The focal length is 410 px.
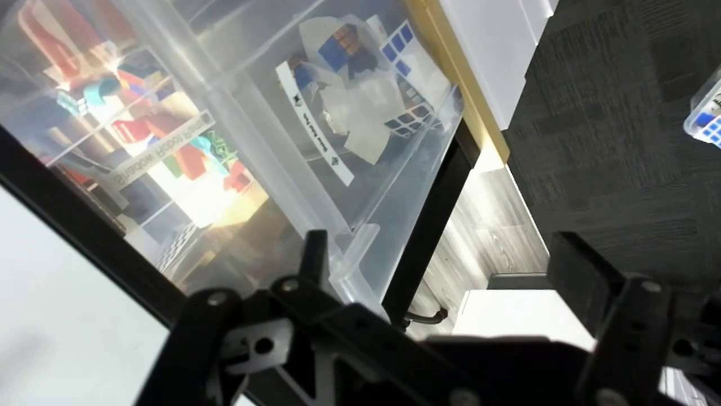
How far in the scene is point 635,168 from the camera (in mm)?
1357

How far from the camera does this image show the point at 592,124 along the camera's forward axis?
132.6 cm

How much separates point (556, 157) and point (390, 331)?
153.0 cm

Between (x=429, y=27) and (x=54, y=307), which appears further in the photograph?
(x=429, y=27)

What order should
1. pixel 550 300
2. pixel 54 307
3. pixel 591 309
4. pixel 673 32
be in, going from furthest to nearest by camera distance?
pixel 550 300, pixel 673 32, pixel 54 307, pixel 591 309

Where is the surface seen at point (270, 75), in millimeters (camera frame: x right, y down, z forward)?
(-58, -80, 258)

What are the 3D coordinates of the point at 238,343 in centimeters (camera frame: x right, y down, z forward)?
(-3.2, 3.6, 10.8)

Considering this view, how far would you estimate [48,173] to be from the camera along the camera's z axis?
196mm

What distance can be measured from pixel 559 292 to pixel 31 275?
0.226 meters

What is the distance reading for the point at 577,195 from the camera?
151.1 centimetres

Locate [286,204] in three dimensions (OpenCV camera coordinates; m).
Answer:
(-0.042, 0.000, 0.228)

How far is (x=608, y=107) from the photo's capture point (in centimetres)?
127.3

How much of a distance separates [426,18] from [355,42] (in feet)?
0.449

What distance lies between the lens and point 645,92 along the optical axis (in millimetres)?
1201

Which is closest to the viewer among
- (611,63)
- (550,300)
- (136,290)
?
(136,290)

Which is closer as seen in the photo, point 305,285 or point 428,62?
point 305,285

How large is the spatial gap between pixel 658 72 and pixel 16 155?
142.2 cm

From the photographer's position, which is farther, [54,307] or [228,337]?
[54,307]

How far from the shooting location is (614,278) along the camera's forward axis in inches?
4.98

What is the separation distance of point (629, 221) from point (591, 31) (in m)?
0.713

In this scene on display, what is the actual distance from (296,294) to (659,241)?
1.753 metres

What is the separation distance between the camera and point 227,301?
105 mm

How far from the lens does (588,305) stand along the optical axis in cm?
13.4
